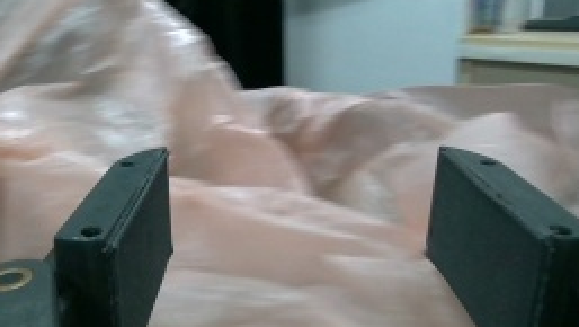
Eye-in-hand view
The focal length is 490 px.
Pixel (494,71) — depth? Approx. 1.53 m.
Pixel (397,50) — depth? Approx. 1.67 m.
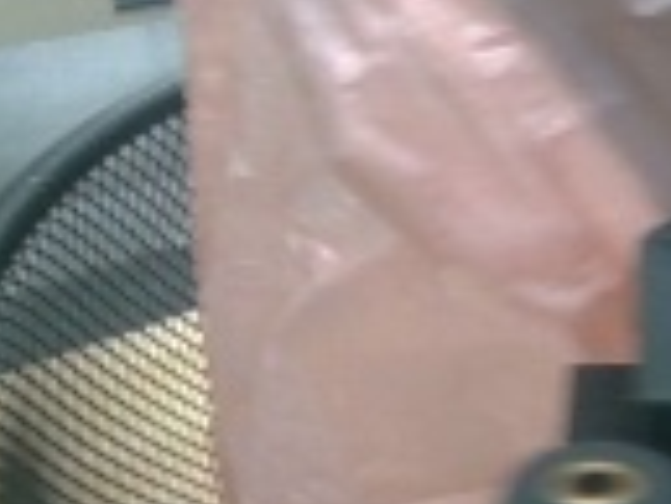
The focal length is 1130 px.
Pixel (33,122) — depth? Approx. 2.13 m.
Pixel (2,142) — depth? Approx. 2.07 m.
